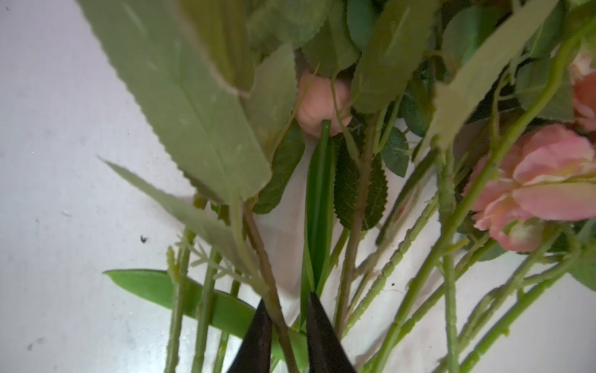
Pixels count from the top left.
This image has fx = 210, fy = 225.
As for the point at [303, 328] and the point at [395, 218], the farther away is the point at [395, 218].
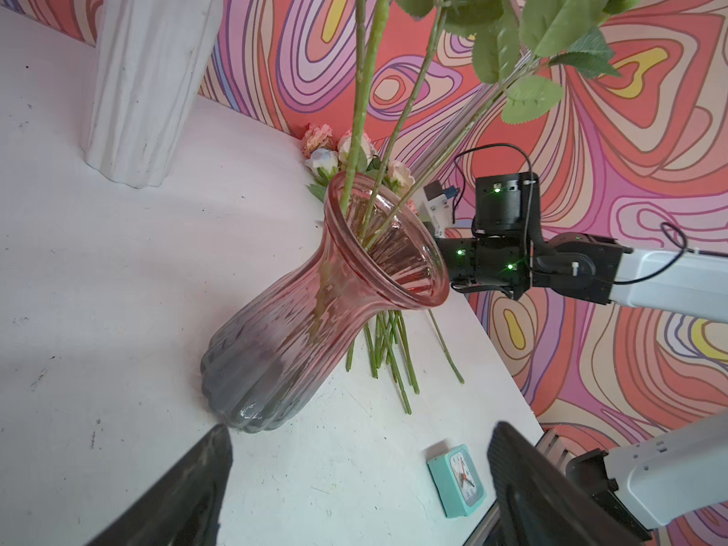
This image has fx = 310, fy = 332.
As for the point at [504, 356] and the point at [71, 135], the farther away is the point at [504, 356].
